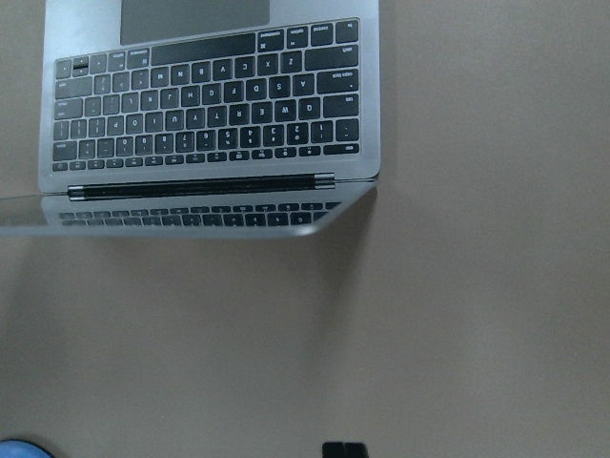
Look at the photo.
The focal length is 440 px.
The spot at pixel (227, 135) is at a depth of 35 centimetres.
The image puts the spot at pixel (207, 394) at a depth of 35 centimetres.
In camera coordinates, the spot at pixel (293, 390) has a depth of 33 centimetres.
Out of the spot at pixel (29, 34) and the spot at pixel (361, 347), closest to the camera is the spot at pixel (361, 347).
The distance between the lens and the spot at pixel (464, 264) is 31 centimetres.
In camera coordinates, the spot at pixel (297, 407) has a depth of 33 centimetres.
